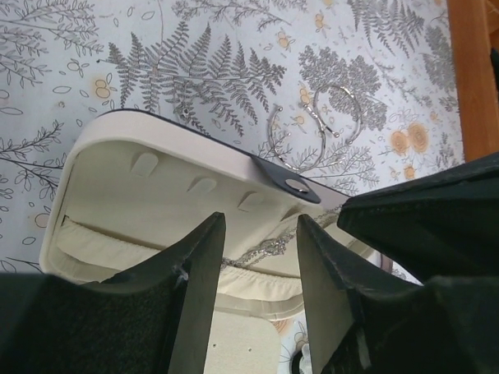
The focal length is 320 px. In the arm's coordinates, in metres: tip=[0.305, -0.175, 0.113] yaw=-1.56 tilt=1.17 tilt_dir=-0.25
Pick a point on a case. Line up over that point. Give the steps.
Case: at (143, 178)
Spot straight below the gripper: (238, 225)
Error right in the picture ≈ -0.050 m
Error up in the picture ≈ 0.018 m
Picture right, in the arm's axes = (cos(yaw), sin(yaw)) = (cos(-1.56), sin(-1.56)) = (0.011, -1.000)
Picture up, in the arm's axes = (-sin(yaw), cos(yaw)) = (1.000, 0.011)
Move = error right · picture right + error up · picture up = -0.050 · (0.011, -1.000) + 0.018 · (1.000, 0.011) = (0.017, 0.050) m
New position = tip + move = (0.305, -0.175) + (0.017, 0.050) = (0.322, -0.125) m
Distance to move = √(0.017² + 0.050²) = 0.053 m
Lined up before moving (within 0.02 m)? 0.053 ≥ 0.02, so no
